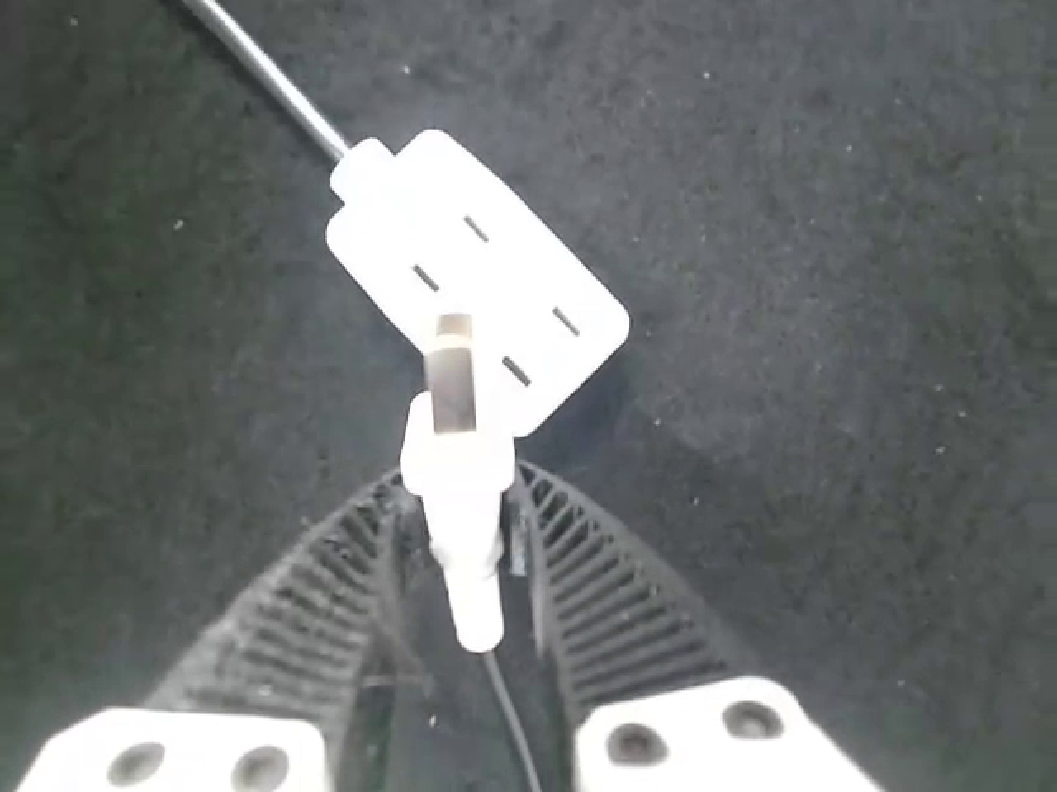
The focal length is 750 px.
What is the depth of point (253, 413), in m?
0.14
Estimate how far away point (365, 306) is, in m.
0.14
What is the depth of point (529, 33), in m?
0.14
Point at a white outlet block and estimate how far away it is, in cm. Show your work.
Location: (431, 231)
Edges: (348, 153), (581, 385)
Span in pixels = sqrt((581 - 348)^2 + (385 - 153)^2) = 329 px
Physical span: about 5.4 cm
Distance from the camera = focal length * physical span / span in pixels = 750 * 5.4 / 329 = 12.3 cm
